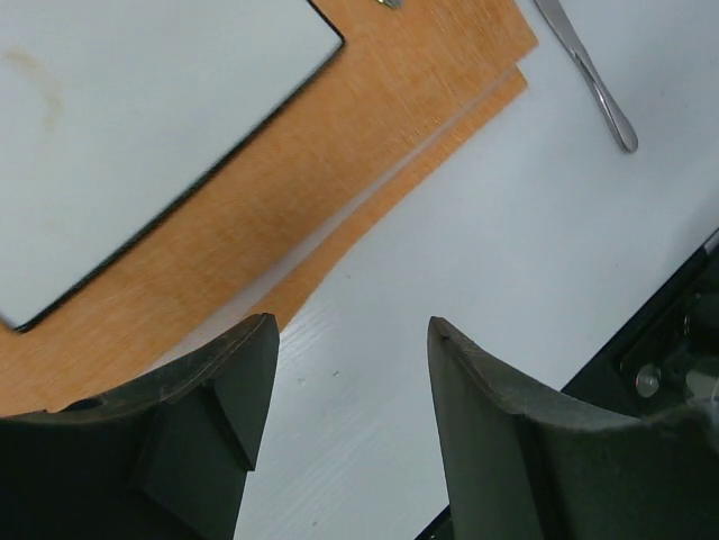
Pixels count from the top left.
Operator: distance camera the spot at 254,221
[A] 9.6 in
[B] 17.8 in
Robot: [A]
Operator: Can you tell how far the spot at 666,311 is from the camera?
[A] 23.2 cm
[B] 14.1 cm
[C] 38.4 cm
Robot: [C]
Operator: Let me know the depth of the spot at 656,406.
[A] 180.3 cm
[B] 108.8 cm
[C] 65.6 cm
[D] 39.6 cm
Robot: [D]
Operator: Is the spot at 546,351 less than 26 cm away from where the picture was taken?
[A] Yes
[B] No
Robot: [B]
